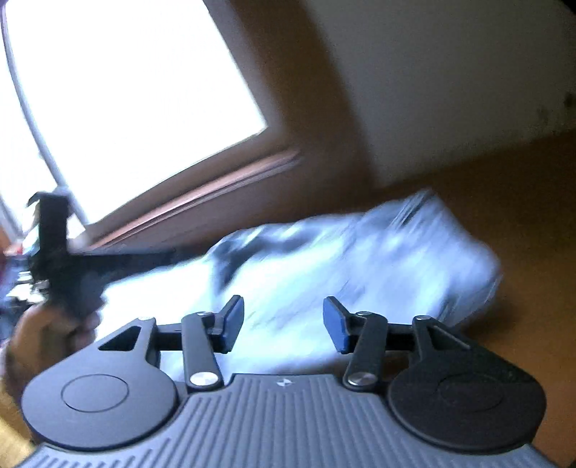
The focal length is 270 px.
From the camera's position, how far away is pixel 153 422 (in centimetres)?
3.9

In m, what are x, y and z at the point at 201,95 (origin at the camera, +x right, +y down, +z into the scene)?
(-0.178, -0.294, 0.450)

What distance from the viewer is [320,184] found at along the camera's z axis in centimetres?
43.3

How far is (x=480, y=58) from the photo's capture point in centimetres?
29.1

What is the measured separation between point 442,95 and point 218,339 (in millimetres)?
472

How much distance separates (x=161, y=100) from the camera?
450 millimetres

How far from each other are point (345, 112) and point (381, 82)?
0.261ft

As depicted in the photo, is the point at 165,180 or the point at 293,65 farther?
the point at 165,180

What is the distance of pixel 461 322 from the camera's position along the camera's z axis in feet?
0.565

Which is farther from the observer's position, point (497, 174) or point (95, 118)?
point (95, 118)

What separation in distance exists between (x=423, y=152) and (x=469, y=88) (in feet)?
0.510

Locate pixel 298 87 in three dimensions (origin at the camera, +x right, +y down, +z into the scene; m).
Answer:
(0.009, -0.241, 0.362)

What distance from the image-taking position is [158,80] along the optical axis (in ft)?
1.392

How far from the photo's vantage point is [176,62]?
40.4 cm

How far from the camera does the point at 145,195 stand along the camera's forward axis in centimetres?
56.6

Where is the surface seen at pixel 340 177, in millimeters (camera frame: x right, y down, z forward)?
(79, -111, 428)

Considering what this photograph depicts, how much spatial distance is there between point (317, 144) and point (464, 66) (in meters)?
0.305

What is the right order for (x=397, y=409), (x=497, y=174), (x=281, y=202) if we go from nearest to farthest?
1. (x=397, y=409)
2. (x=497, y=174)
3. (x=281, y=202)

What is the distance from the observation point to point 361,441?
0.039m

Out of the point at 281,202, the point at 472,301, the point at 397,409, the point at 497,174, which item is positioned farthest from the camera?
the point at 281,202

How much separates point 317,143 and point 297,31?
0.623 ft

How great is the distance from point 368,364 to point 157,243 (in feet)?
1.712
